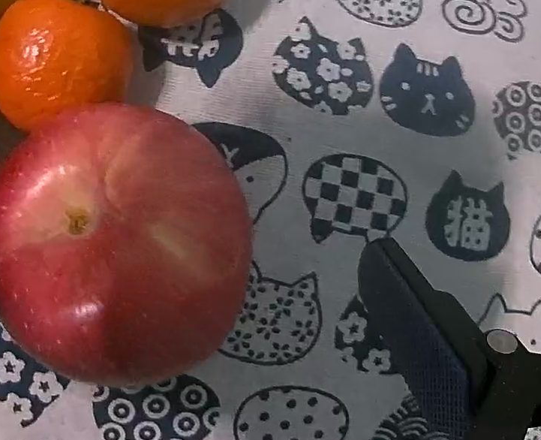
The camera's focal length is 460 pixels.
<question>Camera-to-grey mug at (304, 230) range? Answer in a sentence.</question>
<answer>I can't answer that: there isn't a grey mug in the photo.</answer>
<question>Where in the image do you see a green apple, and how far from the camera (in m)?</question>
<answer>I can't find the green apple in this picture.</answer>
<question>how far is it the surface at (126, 406) to the surface at (202, 149)
Tell me briefly.</question>
<answer>0.095 meters</answer>
<question>I'd like to know the distance between the surface at (319, 28) and the surface at (381, 56). Tell me briefly.</question>
<answer>Around 0.027 meters, point to point.</answer>
<question>the apple at (118, 244) vs the surface at (350, 142), which is further away
Answer in a sentence.</question>
<answer>The surface at (350, 142) is further away.</answer>
